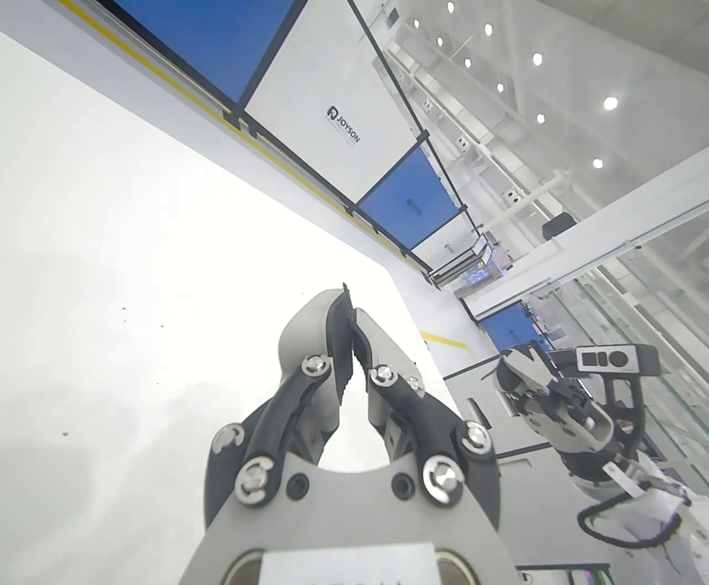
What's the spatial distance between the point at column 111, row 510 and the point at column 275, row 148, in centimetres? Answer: 245.4 cm
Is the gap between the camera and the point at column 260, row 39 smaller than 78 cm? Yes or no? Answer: no
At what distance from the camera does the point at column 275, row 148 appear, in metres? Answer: 2.053 m
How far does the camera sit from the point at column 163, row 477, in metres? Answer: 0.163 m
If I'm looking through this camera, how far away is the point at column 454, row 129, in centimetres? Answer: 462.9 cm
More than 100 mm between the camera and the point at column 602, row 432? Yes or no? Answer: yes
